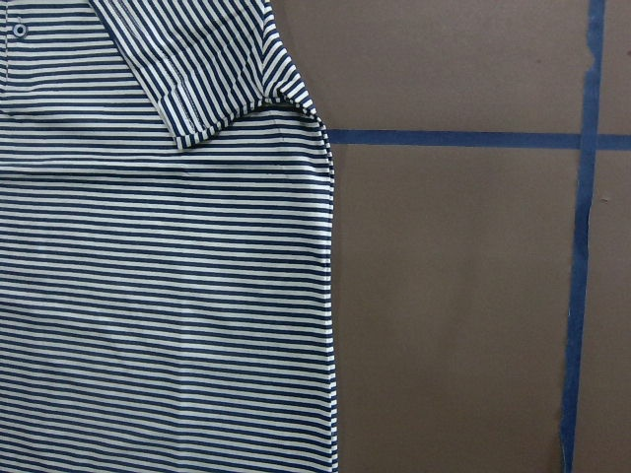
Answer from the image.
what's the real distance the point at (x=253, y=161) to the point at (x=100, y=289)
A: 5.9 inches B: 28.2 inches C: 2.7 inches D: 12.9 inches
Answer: A
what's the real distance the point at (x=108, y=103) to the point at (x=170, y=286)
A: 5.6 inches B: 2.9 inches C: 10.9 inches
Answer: A
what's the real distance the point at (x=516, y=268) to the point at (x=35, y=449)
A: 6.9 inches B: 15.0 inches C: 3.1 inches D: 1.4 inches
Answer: B
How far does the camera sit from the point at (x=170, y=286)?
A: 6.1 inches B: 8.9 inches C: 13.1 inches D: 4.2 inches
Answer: C
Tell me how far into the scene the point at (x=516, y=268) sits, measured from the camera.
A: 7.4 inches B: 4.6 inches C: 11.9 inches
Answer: C
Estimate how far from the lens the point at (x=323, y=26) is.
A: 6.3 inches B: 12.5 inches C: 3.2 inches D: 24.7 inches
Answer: B
